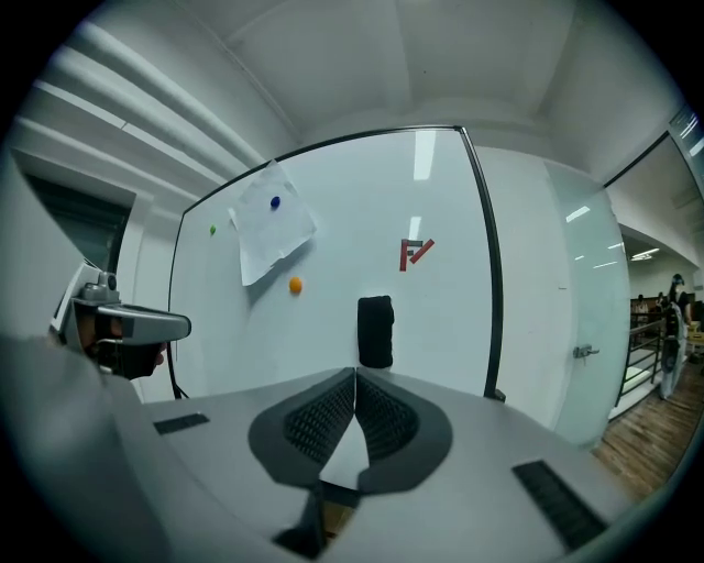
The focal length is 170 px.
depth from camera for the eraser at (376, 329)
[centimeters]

25.2cm

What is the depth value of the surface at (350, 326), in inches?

11.5in

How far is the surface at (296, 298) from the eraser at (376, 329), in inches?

7.0in

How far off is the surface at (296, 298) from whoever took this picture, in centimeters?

33.1cm

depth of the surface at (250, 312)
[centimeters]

36.6cm

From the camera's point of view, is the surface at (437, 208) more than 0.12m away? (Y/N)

Y

